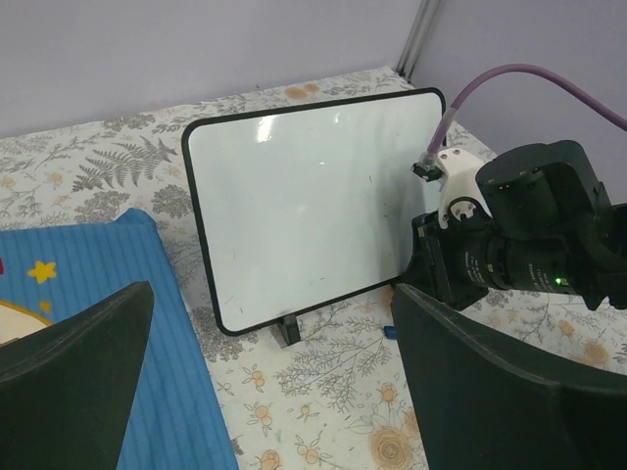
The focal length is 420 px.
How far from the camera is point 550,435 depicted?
67 mm

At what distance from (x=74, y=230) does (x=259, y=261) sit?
0.757ft

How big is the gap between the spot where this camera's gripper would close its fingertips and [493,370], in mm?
81

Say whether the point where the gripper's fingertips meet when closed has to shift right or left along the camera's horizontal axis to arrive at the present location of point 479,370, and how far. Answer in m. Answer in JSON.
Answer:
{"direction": "right", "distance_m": 0.048}

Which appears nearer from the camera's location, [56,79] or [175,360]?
[175,360]

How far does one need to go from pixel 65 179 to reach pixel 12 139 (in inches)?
4.76

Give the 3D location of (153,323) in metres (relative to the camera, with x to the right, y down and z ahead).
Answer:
(-0.164, 0.091, 0.418)

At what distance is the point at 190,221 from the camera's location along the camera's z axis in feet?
1.751

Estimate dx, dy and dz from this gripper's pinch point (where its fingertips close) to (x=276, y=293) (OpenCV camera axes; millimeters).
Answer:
(-23, 37, 267)

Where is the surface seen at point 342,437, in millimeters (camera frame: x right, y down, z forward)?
(27, 192, 399)

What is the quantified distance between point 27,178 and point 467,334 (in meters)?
0.602

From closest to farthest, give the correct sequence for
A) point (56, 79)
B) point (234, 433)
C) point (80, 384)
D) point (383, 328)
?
point (80, 384) < point (234, 433) < point (383, 328) < point (56, 79)

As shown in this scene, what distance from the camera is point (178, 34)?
61.4 centimetres

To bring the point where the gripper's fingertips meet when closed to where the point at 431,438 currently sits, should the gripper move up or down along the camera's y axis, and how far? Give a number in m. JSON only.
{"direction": "down", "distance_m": 0.034}

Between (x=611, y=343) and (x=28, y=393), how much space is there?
638 millimetres

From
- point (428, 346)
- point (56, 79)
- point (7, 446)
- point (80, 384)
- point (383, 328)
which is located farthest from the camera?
point (56, 79)

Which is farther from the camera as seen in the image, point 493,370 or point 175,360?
point 175,360

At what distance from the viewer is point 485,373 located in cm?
8.6

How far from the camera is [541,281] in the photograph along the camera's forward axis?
0.347 m

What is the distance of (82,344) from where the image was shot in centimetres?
9.1

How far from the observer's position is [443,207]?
0.405 metres

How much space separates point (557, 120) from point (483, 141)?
0.144 metres

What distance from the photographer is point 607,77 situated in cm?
66.6

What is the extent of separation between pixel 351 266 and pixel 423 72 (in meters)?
0.640

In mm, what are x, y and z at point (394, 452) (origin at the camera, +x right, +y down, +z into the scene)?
(76, 206, 401)

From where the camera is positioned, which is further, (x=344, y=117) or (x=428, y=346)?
(x=344, y=117)

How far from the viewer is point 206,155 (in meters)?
0.348
